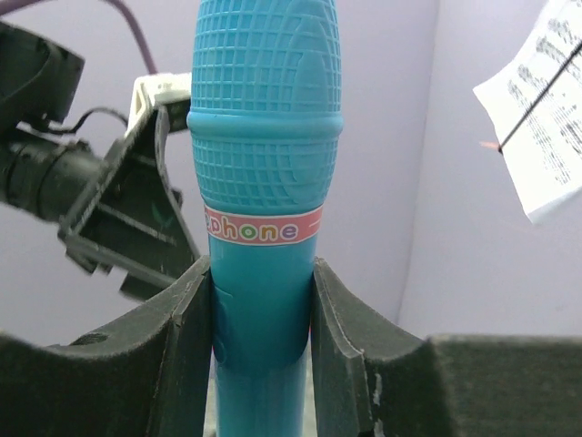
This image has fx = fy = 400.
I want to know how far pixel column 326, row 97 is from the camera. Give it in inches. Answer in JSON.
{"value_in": 4.0}
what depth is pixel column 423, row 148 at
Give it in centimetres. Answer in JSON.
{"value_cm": 80.1}
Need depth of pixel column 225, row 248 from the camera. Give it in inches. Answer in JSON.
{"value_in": 4.5}
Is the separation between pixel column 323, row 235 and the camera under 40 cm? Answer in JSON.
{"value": false}
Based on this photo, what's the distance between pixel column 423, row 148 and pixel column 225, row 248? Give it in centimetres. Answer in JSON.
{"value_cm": 75.9}
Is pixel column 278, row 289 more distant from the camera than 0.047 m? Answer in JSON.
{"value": true}
